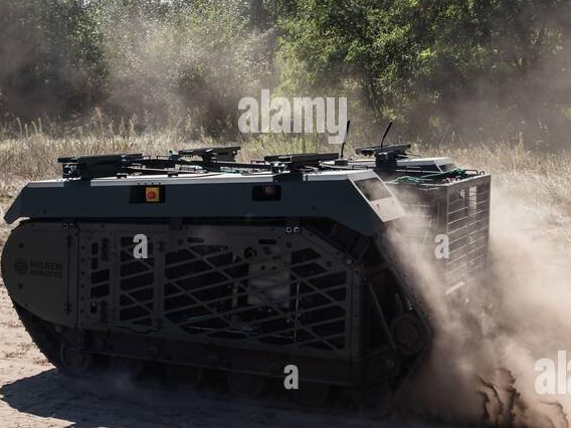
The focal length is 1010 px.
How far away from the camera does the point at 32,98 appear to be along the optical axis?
113 feet

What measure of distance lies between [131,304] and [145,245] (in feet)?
1.60

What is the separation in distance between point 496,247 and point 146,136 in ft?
47.4

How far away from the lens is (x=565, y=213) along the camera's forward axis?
13.5 meters

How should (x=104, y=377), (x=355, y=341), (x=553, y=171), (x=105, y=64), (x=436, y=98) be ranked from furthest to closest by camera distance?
(x=105, y=64) > (x=436, y=98) > (x=553, y=171) > (x=104, y=377) > (x=355, y=341)

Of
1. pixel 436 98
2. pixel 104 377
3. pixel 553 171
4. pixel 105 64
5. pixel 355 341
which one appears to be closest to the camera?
pixel 355 341

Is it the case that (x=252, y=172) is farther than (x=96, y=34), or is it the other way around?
(x=96, y=34)

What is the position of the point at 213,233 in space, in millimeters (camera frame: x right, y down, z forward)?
(-503, 135, 7113)

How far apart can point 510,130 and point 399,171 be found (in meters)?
16.3

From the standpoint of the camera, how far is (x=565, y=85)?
23.5 metres

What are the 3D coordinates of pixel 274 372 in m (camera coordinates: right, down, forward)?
(-0.07, 1.09, 7.06)

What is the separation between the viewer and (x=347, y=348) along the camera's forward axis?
673 centimetres

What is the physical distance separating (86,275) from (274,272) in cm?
165

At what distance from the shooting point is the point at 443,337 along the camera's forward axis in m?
6.93

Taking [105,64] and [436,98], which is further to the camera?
[105,64]

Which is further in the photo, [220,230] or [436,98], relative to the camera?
[436,98]

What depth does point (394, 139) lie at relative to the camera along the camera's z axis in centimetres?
2452

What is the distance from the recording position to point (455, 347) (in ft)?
23.1

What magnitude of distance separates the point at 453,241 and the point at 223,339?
5.84 ft

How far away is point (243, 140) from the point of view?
83.0ft

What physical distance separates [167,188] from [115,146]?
10.7 m

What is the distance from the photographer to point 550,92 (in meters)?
23.5

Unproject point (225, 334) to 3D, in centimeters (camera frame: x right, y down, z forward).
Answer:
(-42, 85, 722)
